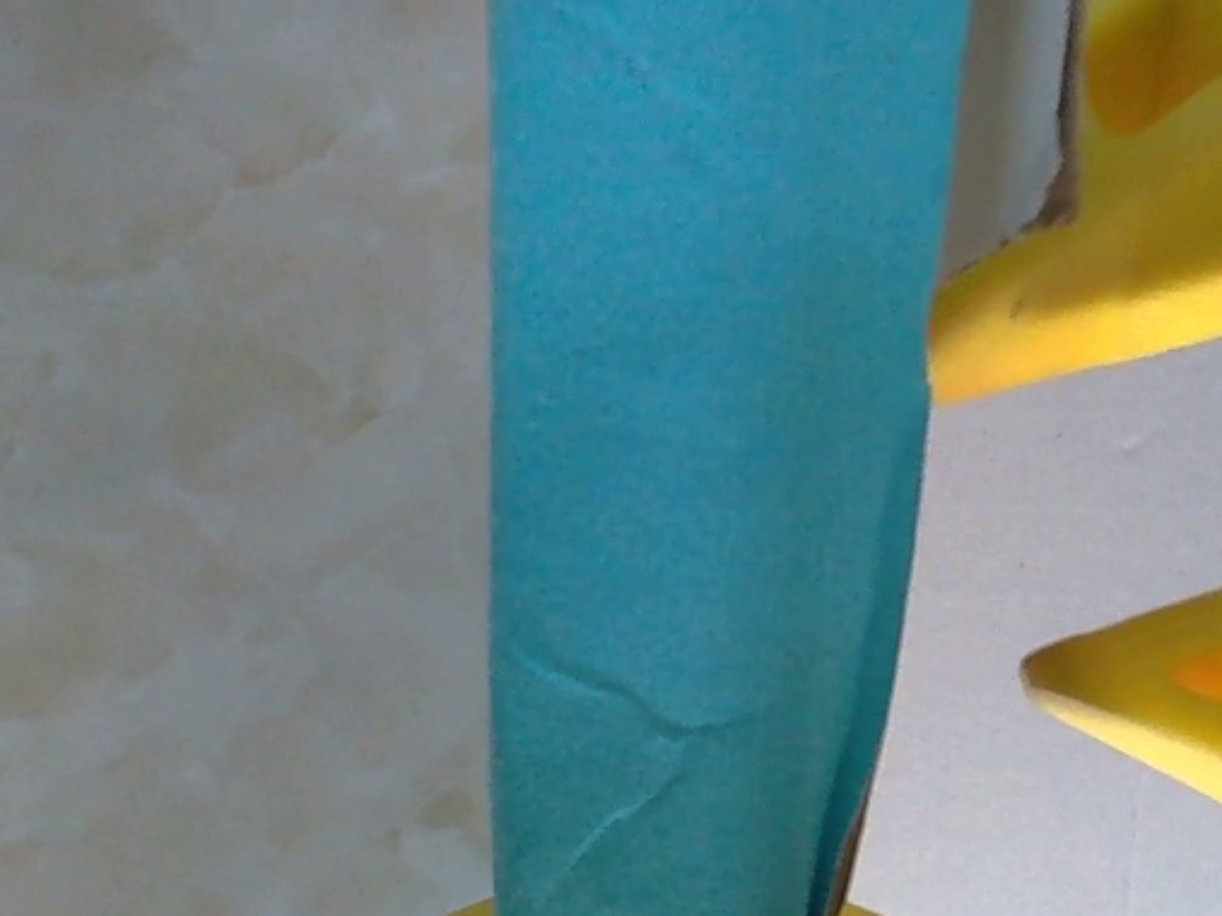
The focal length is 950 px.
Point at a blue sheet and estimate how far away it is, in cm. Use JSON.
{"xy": [721, 174], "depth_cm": 5.0}
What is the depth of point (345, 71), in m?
0.166
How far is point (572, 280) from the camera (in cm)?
5.0
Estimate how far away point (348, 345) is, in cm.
17.1
